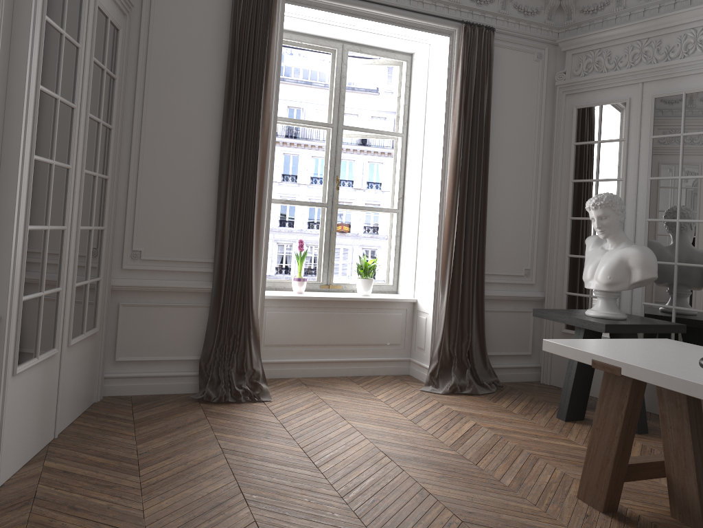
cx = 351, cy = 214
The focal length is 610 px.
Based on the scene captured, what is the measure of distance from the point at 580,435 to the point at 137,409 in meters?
2.94

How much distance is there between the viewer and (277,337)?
16.6 feet

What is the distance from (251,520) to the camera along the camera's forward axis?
2.57 m

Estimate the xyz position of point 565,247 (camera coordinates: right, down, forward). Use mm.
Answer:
(1916, 291, 5438)

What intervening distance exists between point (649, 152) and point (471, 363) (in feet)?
7.37

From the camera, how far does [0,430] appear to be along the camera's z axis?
2.66 m

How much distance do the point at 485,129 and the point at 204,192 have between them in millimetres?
2476

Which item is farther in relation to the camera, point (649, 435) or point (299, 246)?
point (299, 246)

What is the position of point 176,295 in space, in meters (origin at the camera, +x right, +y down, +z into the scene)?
(-1.28, 0.59, 4.44)

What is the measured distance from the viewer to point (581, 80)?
5386 mm

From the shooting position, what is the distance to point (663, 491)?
3.19 meters

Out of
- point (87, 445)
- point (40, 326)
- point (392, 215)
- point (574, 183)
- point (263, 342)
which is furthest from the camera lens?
point (392, 215)

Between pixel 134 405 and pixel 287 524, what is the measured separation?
1916mm

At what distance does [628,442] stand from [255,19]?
3.69m

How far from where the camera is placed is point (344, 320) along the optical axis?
529 cm

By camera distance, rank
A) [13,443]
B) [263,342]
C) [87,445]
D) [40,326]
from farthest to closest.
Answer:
[263,342] → [87,445] → [40,326] → [13,443]

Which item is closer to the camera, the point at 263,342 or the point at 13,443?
the point at 13,443

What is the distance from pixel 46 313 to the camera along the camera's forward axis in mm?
3146

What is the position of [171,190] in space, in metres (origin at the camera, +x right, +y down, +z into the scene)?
(-1.31, -0.18, 4.43)

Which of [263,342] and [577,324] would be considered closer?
[577,324]

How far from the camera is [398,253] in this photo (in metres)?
5.83

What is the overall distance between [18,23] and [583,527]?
11.0ft

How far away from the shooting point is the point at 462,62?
5.23m
